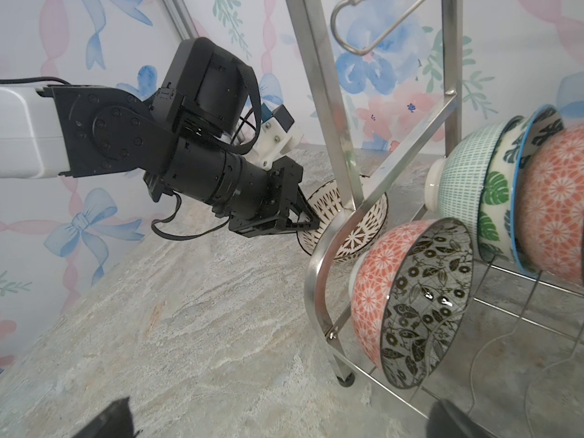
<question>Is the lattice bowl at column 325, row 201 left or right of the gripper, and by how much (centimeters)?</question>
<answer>Right: 6.3 cm</answer>
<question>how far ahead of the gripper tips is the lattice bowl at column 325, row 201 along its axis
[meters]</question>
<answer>Approx. 0.329 m</answer>
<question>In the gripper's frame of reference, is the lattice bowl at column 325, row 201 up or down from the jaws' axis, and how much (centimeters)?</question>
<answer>Down: 5.6 cm</answer>
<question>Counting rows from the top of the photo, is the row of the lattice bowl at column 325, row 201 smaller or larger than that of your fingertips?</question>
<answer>Smaller</answer>
